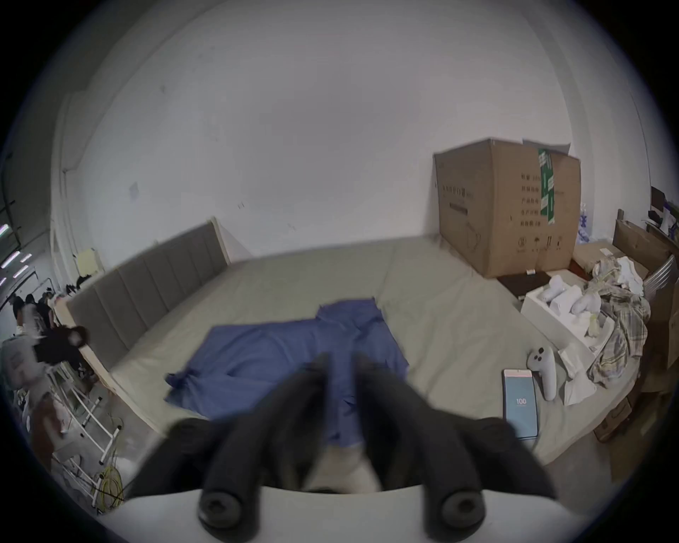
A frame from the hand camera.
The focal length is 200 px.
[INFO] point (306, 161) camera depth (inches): 41.8
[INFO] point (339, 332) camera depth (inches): 19.0
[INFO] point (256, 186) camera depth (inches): 45.5
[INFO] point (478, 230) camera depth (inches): 25.0
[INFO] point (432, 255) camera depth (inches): 33.8
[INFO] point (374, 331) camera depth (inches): 18.8
